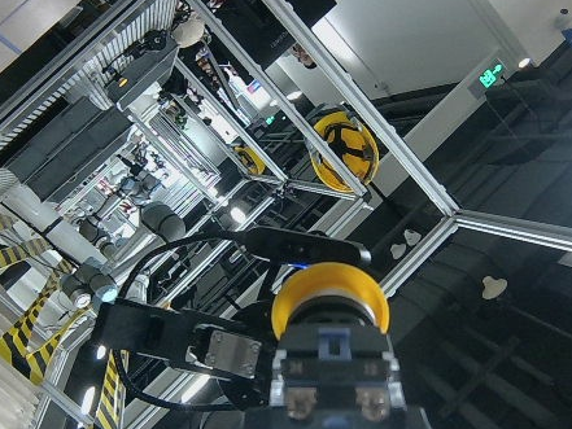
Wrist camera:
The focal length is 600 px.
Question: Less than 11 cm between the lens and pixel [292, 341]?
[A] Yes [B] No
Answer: B

